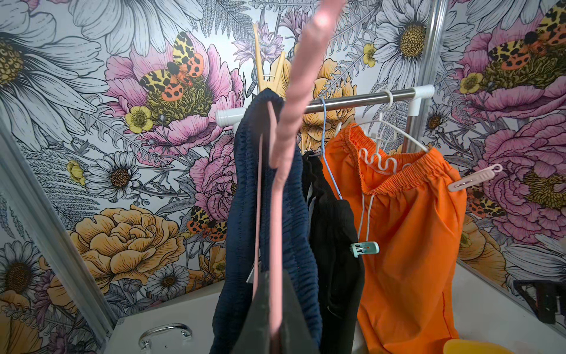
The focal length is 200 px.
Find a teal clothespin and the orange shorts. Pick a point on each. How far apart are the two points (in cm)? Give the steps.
Teal clothespin: pixel (368, 247), depth ≈ 26.0 cm
Orange shorts: pixel (405, 320), depth ≈ 43.6 cm
Difference in the image plane ≈ 26.9 cm
Depth difference = 43.6 - 26.0 = 17.6 cm
Straight-line distance = √(difference in the image plane² + depth difference²) = √(26.9² + 17.6²) = 32.1 cm
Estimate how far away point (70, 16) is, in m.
0.39
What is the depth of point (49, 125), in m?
0.42
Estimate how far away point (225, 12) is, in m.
0.48
